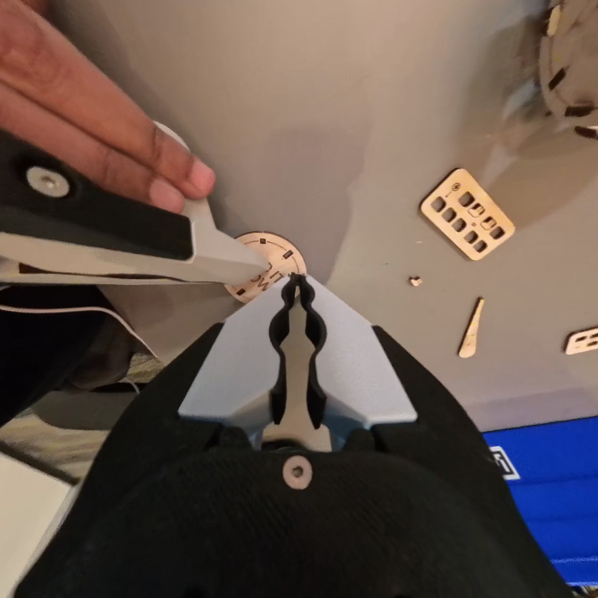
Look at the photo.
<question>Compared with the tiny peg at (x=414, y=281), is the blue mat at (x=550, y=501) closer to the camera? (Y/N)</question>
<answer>N</answer>
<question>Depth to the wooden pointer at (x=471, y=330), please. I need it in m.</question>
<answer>Measured from the camera, the wooden pointer at (x=471, y=330) is 0.183 m away.</answer>
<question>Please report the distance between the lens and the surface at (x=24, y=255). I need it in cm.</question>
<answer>The range from the camera to the surface at (x=24, y=255) is 6.0 cm.</answer>
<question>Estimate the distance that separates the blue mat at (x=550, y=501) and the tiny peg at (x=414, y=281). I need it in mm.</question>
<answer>The segment joining the blue mat at (x=550, y=501) and the tiny peg at (x=414, y=281) has a length of 250 mm.</answer>
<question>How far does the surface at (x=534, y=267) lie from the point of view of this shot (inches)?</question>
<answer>From where the picture was taken, the surface at (x=534, y=267) is about 6.1 in away.</answer>
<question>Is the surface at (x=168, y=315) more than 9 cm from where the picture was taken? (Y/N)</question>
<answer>Y</answer>
